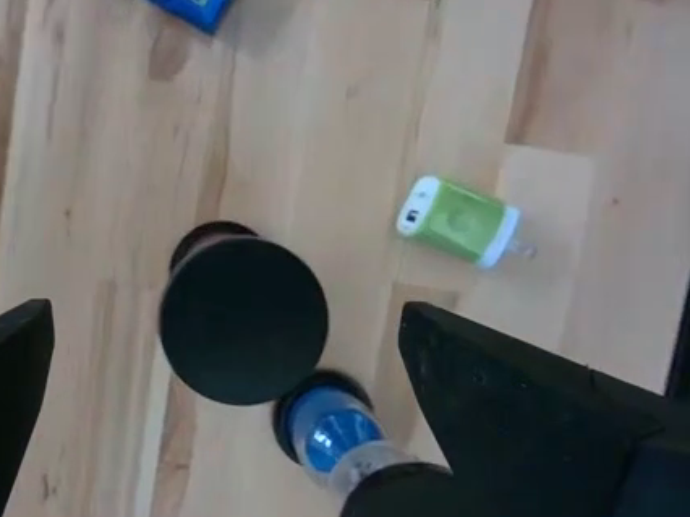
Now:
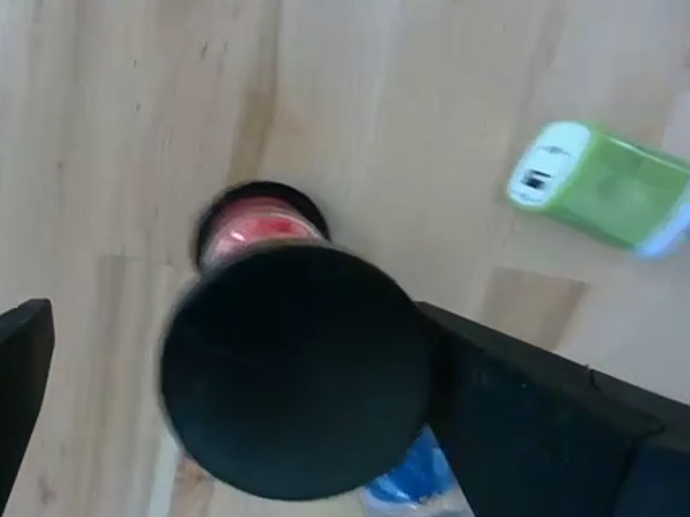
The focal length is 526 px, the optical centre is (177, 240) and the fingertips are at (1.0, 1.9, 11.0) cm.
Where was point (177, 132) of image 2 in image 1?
[156, 186]
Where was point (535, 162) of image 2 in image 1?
[411, 204]
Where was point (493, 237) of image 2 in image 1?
[389, 261]
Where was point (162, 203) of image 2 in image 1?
[145, 240]
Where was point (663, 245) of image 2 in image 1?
[493, 255]
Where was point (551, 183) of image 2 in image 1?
[419, 217]
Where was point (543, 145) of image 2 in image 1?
[415, 192]
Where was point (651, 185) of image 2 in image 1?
[480, 214]
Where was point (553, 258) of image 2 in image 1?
[431, 274]
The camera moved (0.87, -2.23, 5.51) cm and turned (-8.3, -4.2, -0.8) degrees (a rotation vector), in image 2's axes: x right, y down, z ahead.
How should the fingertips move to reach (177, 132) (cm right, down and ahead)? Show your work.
Same point in image 1: (156, 186)
Lens distortion: small
Corrected for the turn = (156, 186) rotated by (8.3, 4.2, 0.8) degrees = (196, 107)
Parallax in y = 107 - 132 = -25 px
Pixels from centre = 107 - 240 = -133 px
Depth = (focal length * move down - pixels from centre * move ahead) / parallax = (526 * (-2.23) - (-133) * 5.51) / (-25) = (-1172.98 - (-732.83)) / (-25) = -440.15 / (-25) = 17.6 cm
Right of the camera = (x - centre x) * depth / focal length = (177 - 177) * 17.6 / 526 = 0.0 cm
Down from the camera = (y - centre y) * depth / focal length = (132 - 240) * 17.6 / 526 = -3.6 cm
Offset = (right, down, depth) - fingertips = (0.0, -3.6, 17.6) - (1.0, 1.9, 11.0) = (-1.0, -5.5, 6.6) cm
If I closed now, would that point be between the fingertips? no
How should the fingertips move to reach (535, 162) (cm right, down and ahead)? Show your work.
Same point in image 1: (411, 204)
Lens distortion: small
Corrected for the turn = (411, 204) rotated by (8.3, 4.2, 0.8) degrees = (465, 127)
Parallax in x = 465 - 535 = -70 px
Pixels from centre = 465 - 177 = 288 px
Depth = (focal length * move right - pixels from centre * move ahead) / parallax = (526 * 0.87 - 288 * 5.51) / (-70) = (457.62 - 1586.88) / (-70) = -1129.26 / (-70) = 16.1 cm
Right of the camera = (x - centre x) * depth / focal length = (535 - 177) * 16.1 / 526 = 11.0 cm
Down from the camera = (y - centre y) * depth / focal length = (162 - 240) * 16.1 / 526 = -2.4 cm
Offset = (right, down, depth) - fingertips = (11.0, -2.4, 16.1) - (1.0, 1.9, 11.0) = (10.0, -4.3, 5.1) cm
If I closed now, would that point be between the fingertips? no
